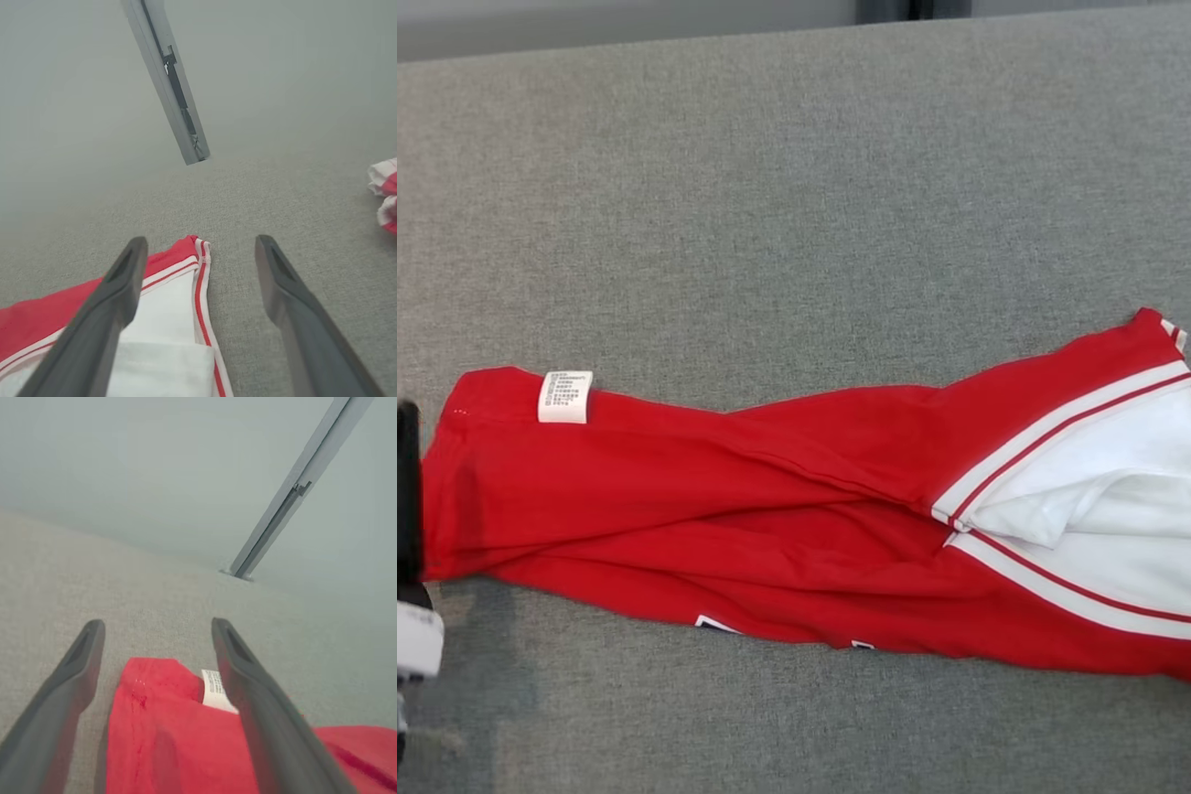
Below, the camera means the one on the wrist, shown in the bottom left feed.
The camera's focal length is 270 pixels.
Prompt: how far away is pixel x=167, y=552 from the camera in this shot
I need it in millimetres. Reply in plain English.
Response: Maybe 671 mm.

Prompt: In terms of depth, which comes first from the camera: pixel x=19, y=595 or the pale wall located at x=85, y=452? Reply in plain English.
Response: Pixel x=19, y=595, it seems.

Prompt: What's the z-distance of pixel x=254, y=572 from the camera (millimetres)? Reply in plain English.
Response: Its depth is about 780 mm.

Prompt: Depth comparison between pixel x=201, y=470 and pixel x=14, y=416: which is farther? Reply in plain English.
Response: Pixel x=201, y=470, I'd say.

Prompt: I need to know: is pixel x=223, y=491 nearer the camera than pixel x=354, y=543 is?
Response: Yep

